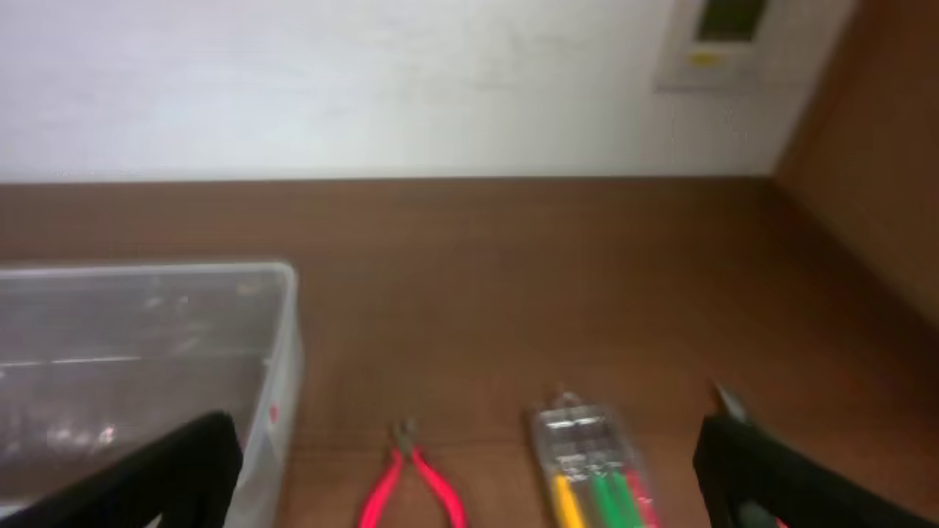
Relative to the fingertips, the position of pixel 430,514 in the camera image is lower.
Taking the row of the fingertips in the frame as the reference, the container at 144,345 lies above it.
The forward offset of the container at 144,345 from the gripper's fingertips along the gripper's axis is 27.8 cm.
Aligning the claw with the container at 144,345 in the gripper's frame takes 28.7 cm to the left and 17.0 cm down.
